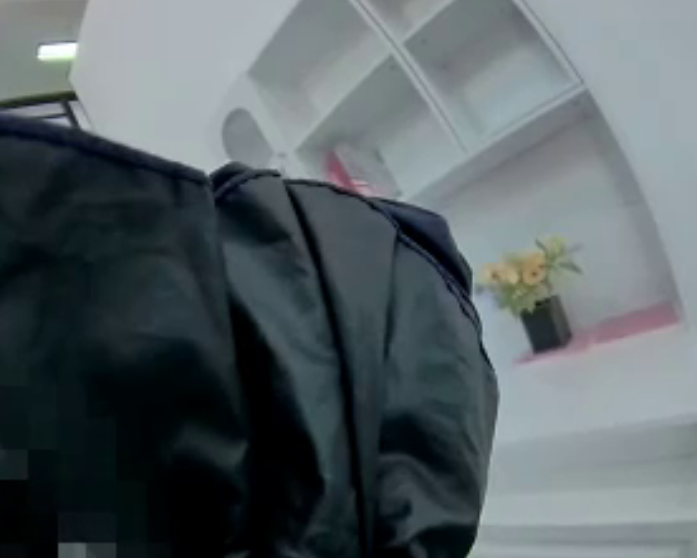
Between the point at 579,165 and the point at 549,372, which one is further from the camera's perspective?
the point at 579,165

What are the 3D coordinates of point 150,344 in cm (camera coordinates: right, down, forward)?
(-3.7, 1.1, 6.5)

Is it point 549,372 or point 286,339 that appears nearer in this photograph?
point 286,339

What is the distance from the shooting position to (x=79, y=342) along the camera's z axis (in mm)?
62

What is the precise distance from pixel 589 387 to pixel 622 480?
0.182 metres

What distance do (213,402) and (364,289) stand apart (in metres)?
0.043

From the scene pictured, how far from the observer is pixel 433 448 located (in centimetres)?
8.5

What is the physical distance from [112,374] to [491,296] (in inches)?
47.83

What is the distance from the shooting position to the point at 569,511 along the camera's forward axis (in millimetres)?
515

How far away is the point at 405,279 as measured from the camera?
0.334 feet

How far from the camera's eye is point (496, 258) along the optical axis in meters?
1.158

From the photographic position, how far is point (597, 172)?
37.79 inches

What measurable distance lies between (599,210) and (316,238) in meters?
1.111

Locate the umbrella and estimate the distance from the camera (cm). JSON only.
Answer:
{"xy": [243, 460], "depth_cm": 6.8}

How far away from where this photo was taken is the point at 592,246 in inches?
39.12

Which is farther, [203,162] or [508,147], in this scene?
[203,162]

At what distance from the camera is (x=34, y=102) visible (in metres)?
2.327

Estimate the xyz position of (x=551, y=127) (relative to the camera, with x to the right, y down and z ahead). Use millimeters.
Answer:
(486, -388, 935)
